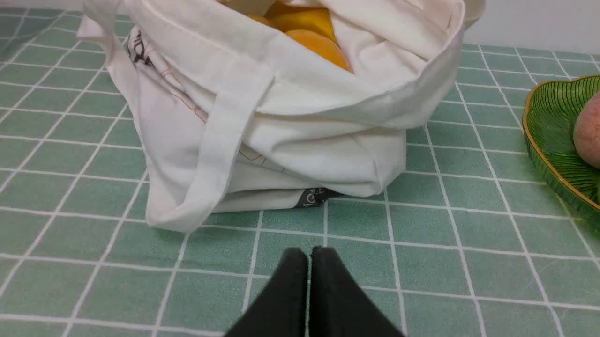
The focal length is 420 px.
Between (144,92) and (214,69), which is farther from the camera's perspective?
(144,92)

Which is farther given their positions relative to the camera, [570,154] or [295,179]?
[570,154]

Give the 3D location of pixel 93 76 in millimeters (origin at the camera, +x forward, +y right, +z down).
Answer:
(449, -220, -102)

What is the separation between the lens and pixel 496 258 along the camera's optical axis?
304 mm

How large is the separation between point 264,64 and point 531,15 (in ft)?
1.472

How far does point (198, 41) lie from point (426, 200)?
213mm

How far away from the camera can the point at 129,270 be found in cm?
27.5

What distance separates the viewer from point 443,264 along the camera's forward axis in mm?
296

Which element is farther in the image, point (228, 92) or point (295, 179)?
point (295, 179)

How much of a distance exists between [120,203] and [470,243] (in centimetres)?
26.2

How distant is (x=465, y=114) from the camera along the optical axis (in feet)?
1.455

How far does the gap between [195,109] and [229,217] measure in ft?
0.287

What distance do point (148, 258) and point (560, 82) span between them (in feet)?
1.408

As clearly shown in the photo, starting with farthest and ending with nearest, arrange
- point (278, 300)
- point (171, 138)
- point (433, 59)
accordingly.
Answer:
point (171, 138), point (433, 59), point (278, 300)

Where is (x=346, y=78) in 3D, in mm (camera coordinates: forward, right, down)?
(242, 26, -54)

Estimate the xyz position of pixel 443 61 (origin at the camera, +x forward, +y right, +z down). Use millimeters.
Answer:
(244, 81, -65)

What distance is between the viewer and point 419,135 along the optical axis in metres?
0.410

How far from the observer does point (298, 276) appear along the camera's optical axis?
0.096 meters

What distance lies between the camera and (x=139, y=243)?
0.292 metres

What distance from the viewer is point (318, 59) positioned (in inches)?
9.61

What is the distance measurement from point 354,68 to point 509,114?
238mm

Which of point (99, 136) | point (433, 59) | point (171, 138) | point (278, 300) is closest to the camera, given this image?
point (278, 300)

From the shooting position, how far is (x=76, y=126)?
0.384 metres
